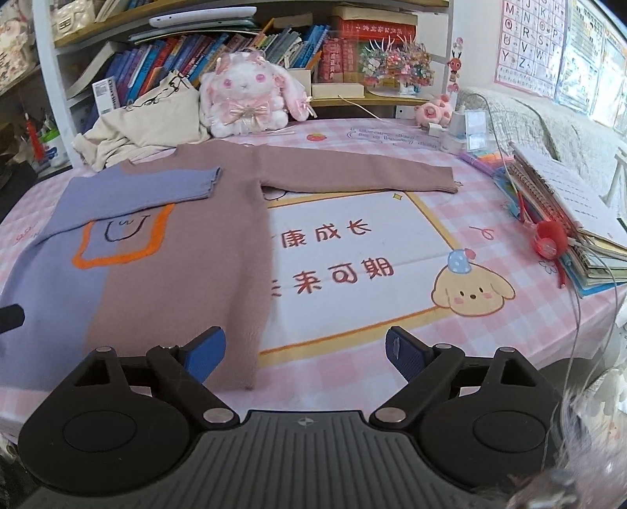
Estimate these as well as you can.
Looking at this photo, would you say the mauve sleeve at (x=353, y=172) is nearer to the camera than the surface at (x=346, y=289)? (yes/no) Answer: No.
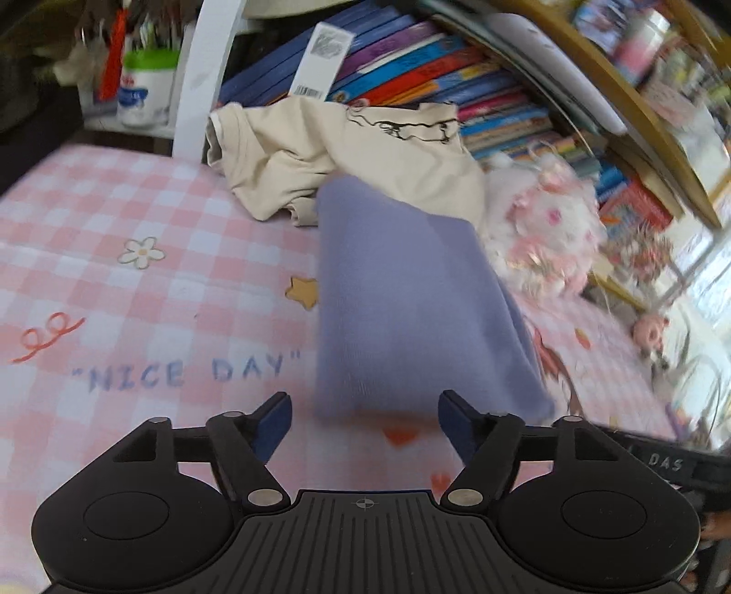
Looking at this photo, would you say the folded lavender garment at (x=411, y=311) is nearer to the camera than the crumpled cream T-shirt at (x=357, y=156)? (yes/no) Answer: Yes.
